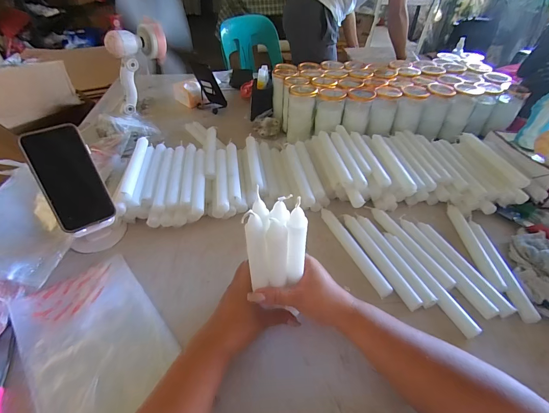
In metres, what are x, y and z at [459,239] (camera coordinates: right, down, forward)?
(0.343, 0.061, 0.553)

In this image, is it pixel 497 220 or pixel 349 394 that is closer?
pixel 349 394

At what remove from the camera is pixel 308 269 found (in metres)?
0.377

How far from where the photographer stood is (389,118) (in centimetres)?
77.7

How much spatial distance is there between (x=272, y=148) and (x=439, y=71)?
574 mm

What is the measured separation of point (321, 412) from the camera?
35.3 cm

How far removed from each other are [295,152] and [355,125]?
0.204 meters

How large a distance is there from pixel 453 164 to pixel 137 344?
0.679m

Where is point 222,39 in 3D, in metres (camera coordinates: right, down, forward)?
(-0.273, -0.872, 1.558)

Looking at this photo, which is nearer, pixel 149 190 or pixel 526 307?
pixel 526 307

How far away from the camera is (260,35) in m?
1.774

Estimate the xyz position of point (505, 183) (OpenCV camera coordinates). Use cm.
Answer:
(46.1, -4.5, 59.6)

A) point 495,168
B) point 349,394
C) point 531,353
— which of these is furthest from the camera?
point 495,168

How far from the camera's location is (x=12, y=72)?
97.0 cm

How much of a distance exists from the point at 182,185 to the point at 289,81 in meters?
0.425

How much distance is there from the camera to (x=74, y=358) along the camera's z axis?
381 millimetres

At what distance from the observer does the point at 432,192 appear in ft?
2.040

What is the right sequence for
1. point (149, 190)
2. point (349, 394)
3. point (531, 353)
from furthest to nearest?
point (149, 190)
point (531, 353)
point (349, 394)

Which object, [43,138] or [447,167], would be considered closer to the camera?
[43,138]

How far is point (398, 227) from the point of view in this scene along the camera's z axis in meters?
0.556

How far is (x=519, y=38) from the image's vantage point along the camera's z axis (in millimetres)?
1747

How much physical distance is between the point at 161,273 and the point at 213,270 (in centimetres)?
8.3

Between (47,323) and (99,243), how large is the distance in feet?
0.505
